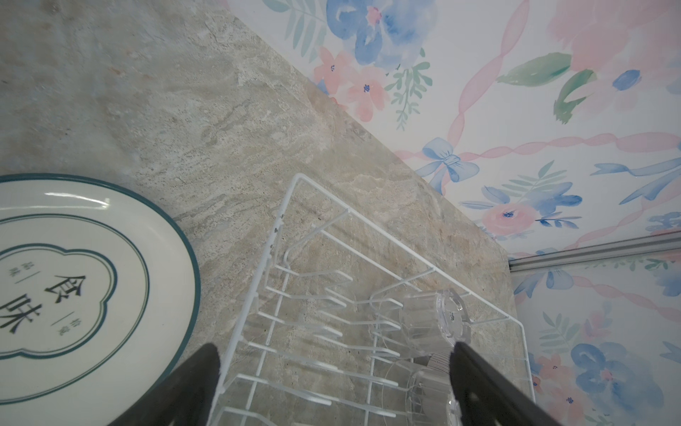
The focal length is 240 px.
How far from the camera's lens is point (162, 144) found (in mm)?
254

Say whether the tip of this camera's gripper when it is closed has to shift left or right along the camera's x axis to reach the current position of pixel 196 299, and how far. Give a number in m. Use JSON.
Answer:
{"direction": "left", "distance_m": 0.122}

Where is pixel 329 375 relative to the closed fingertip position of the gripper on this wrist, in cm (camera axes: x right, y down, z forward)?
(-0.6, 12.9, 19.8)

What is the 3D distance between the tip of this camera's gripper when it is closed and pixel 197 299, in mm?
171

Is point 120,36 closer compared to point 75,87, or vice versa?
point 75,87

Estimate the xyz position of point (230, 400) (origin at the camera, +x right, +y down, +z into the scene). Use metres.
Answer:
(-0.100, 0.162, 0.227)

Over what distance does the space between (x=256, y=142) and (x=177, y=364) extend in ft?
0.812

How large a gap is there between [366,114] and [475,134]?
8.48 inches

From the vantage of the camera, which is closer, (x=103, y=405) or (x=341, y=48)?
(x=103, y=405)

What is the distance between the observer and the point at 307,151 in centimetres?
37.5

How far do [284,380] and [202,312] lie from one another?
11.2 centimetres

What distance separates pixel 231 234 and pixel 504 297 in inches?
28.79

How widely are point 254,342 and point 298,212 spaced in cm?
15.7

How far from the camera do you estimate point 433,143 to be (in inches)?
19.52

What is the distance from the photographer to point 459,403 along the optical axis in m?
0.087

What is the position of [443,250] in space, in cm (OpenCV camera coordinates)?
(24.3, 6.6, 53.5)

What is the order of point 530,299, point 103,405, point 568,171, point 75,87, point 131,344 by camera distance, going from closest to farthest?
point 103,405 < point 131,344 < point 75,87 < point 568,171 < point 530,299

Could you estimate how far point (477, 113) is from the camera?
16.89 inches

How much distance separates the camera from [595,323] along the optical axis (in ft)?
2.002

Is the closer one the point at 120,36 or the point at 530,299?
the point at 120,36

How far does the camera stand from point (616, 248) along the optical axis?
2.034 ft

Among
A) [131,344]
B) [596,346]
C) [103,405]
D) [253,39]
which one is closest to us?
[103,405]

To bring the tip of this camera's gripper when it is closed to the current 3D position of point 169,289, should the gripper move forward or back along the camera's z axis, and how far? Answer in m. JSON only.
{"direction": "forward", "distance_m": 0.114}

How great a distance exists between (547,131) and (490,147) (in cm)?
8.8

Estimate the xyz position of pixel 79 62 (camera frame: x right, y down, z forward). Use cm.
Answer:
(-24.8, -14.3, 23.2)

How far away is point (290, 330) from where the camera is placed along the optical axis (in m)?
0.279

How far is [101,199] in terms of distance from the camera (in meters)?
0.193
